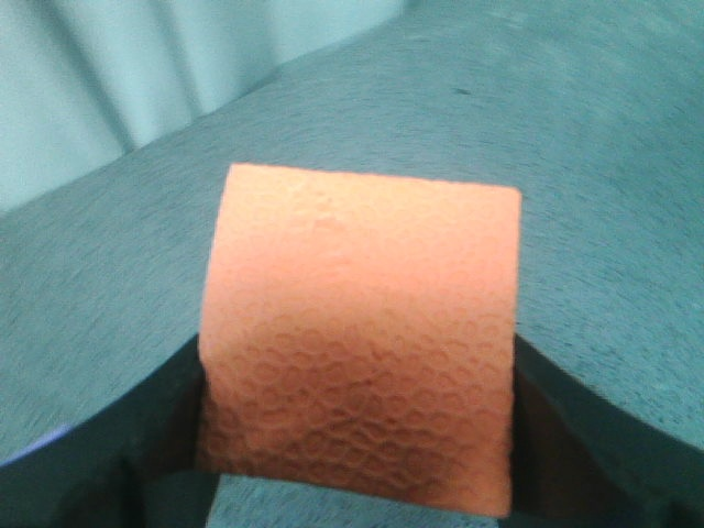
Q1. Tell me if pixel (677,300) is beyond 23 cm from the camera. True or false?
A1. true

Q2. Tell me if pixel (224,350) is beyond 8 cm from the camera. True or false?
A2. true

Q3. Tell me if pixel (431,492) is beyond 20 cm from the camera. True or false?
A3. false

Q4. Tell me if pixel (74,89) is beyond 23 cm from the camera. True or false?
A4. true

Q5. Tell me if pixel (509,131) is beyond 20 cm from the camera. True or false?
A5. true

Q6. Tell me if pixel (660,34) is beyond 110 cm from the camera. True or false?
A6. false

